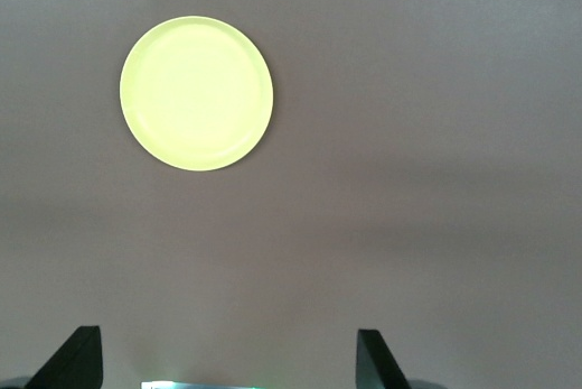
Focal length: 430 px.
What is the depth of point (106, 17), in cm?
51.2
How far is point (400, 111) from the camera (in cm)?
54.7
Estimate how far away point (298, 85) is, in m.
0.537
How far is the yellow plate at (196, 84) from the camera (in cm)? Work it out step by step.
True size ≈ 18.4 cm
Edge pixels: (196, 17), (196, 169)
Apparent size = 169 - 17 = 152 px
Distance = focal length * true size / apparent size = 430 * 18.4 / 152 = 52.1 cm
